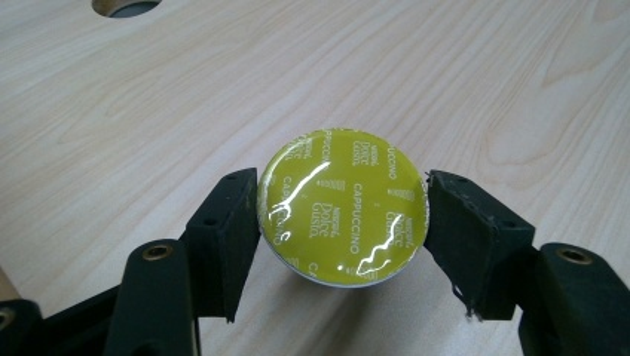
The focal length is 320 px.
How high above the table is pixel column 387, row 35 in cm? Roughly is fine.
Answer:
0 centimeters
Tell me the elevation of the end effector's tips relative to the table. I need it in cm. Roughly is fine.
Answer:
3 centimeters
